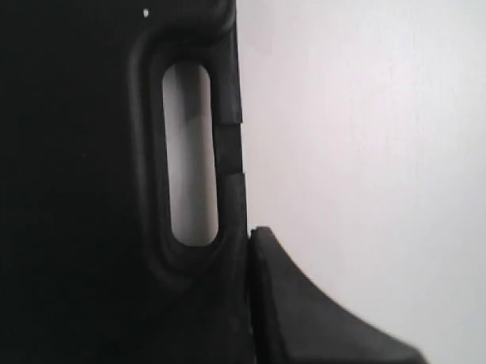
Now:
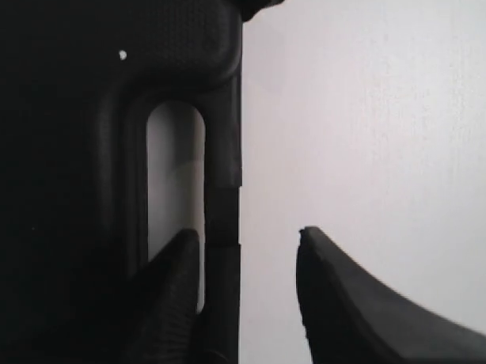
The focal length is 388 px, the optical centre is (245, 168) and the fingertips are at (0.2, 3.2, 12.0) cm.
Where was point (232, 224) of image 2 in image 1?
[237, 156]
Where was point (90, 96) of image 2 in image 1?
[122, 46]
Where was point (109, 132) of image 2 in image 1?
[138, 73]
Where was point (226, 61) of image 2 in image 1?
[225, 14]
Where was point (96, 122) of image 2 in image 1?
[127, 63]
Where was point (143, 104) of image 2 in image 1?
[160, 61]
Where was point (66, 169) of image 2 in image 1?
[106, 104]
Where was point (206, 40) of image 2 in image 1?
out of view
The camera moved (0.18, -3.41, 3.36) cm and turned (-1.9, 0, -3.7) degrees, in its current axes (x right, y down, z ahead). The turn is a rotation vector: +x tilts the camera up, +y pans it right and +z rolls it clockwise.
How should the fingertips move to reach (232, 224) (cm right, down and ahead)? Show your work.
In image 1: (237, 156)
Lens distortion: small
Corrected for the turn = (237, 156) rotated by (1.9, 0, 3.7) degrees = (238, 143)
Shift in y = 143 - 224 = -81 px
Pixels from centre = 143 - 168 = -25 px
Depth = (focal length × move down - pixels from centre × move ahead) / shift = (388 × (-3.41) - (-25) × 3.36) / (-81) = (-1323.08 - (-84)) / (-81) = -1239.08 / (-81) = 15.3 cm
Right of the camera = (x - centre x) × depth / focal length = (232 - 245) × 15.3 / 388 = -0.5 cm
Down from the camera = (y - centre y) × depth / focal length = (224 - 168) × 15.3 / 388 = 2.2 cm
Offset = (right, down, depth) - fingertips = (-0.5, 2.2, 15.3) - (0.2, 3.2, 12.0) = (-0.7, -1.0, 3.3) cm
If I closed now, would that point be between the fingertips? no
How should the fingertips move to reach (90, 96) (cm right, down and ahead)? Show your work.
In image 1: (122, 46)
Lens distortion: small
Corrected for the turn = (122, 46) rotated by (1.9, 0, 3.7) degrees = (129, 24)
Shift in y = 24 - 96 = -72 px
Pixels from centre = 24 - 168 = -144 px
Depth = (focal length × move down - pixels from centre × move ahead) / shift = (388 × (-3.41) - (-144) × 3.36) / (-72) = (-1323.08 - (-483.84)) / (-72) = -839.24 / (-72) = 11.7 cm
Right of the camera = (x - centre x) × depth / focal length = (90 - 245) × 11.7 / 388 = -4.7 cm
Down from the camera = (y - centre y) × depth / focal length = (96 - 168) × 11.7 / 388 = -2.2 cm
Offset = (right, down, depth) - fingertips = (-4.7, -2.2, 11.7) - (0.2, 3.2, 12.0) = (-4.9, -5.4, -0.3) cm
If I closed now, would that point be between the fingertips? no
